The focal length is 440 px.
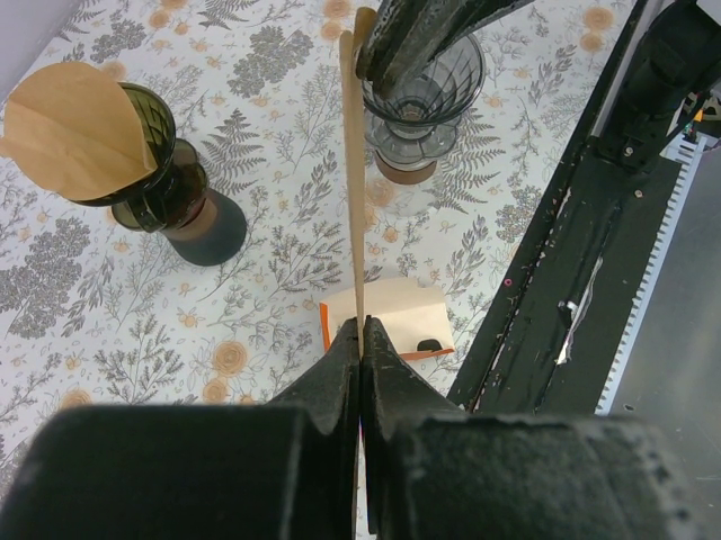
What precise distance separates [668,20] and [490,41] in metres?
0.214

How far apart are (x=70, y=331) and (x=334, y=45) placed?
0.494 meters

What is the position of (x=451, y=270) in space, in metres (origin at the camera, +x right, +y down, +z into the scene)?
(0.097, -0.001, 0.513)

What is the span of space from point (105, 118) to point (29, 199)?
0.322 metres

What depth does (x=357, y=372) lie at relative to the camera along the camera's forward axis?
0.328 ft

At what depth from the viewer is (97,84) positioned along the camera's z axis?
0.308m

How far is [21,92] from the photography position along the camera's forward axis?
31.8 cm

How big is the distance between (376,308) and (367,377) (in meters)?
0.405

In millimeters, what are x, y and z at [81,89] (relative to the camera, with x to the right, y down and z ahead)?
(-208, -133, 318)

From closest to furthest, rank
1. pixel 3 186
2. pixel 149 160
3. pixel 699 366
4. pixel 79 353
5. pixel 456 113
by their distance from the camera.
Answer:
pixel 149 160 < pixel 456 113 < pixel 699 366 < pixel 79 353 < pixel 3 186

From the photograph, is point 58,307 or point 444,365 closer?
point 444,365

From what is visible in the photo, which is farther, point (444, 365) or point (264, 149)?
point (264, 149)

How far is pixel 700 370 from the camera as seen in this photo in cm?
46.7

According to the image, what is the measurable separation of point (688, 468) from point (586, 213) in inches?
11.34

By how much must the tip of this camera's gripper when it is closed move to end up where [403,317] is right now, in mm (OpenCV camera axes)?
(43, 33, 347)

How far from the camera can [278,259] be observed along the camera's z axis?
52.6 cm

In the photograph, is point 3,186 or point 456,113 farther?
point 3,186

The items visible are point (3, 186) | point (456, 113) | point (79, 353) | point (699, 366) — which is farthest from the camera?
point (3, 186)

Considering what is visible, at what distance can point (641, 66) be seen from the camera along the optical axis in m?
0.495

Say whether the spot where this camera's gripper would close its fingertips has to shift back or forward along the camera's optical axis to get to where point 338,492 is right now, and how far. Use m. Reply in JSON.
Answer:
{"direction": "back", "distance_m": 0.091}

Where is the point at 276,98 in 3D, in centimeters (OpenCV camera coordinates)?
(-12.0, -23.0, 58.3)

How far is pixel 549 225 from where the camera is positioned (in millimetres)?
522

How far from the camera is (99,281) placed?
1.736 feet

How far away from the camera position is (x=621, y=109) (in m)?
0.540

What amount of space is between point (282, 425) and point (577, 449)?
0.022 metres

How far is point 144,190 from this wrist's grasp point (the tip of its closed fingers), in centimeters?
25.0

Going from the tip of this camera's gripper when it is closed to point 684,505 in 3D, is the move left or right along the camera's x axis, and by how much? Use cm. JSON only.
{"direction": "right", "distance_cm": 2.3}
